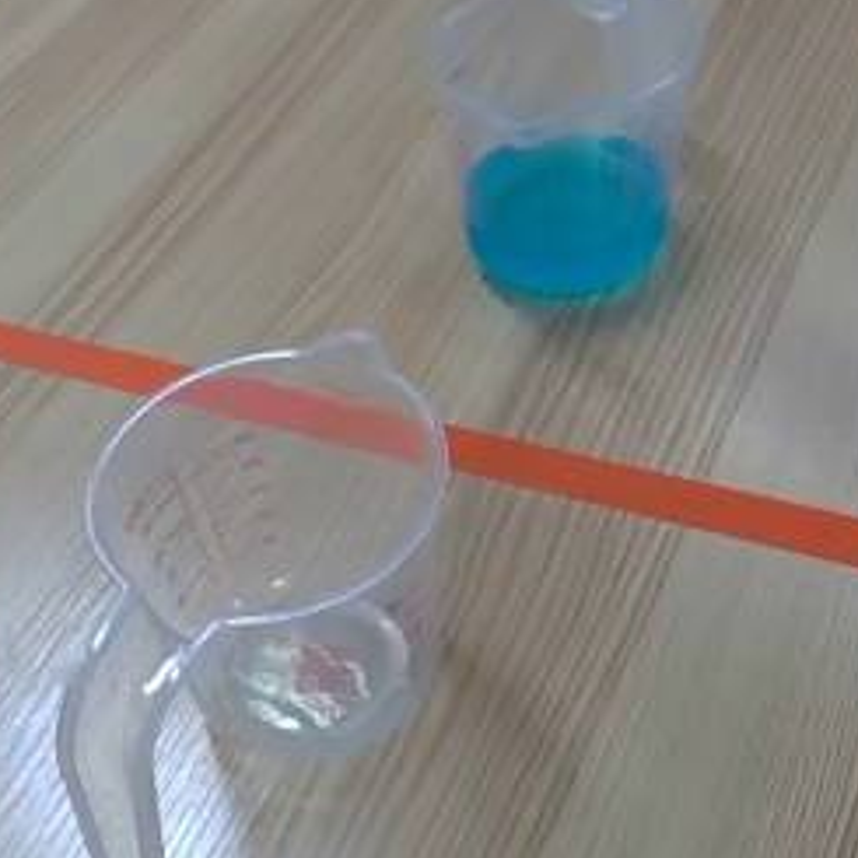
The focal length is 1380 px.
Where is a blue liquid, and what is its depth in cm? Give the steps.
Location: (565, 218)
Endpoints: (467, 217), (667, 217)
Size in the image = 667 − 467 = 200 px
Actual size ≈ 7.1 cm
Depth = focal length × actual size ÷ size in the image = 1380 × 7.1 ÷ 200 = 49.0 cm
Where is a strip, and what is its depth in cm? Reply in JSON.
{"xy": [730, 513], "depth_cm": 43.1}
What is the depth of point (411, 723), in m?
0.400
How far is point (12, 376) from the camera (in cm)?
53.5
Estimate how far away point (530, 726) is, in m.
0.392
